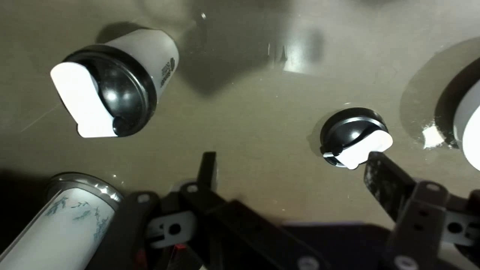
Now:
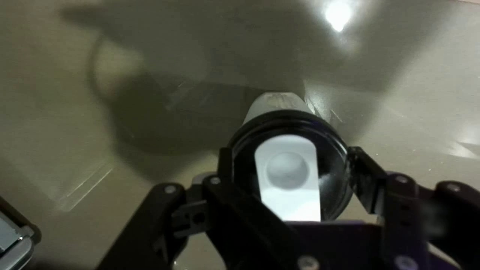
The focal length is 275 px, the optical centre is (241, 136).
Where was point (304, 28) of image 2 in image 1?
out of view
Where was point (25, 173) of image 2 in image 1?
out of view
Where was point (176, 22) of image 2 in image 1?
out of view
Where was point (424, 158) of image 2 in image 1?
[271, 87]
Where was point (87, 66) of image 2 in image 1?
out of view
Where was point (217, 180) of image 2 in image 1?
on the gripper
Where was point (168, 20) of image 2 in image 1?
out of view
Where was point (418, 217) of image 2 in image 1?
on the gripper
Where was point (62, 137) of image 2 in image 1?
out of view
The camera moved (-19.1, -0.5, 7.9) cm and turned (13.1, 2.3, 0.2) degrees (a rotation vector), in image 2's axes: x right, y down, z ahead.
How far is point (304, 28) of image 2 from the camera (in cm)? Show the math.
Match in image 1: out of view, so can't triangulate
Estimated depth: about 28.6 cm
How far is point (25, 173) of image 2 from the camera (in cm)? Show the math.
Match in image 1: out of view, so can't triangulate
Estimated depth: about 38.3 cm
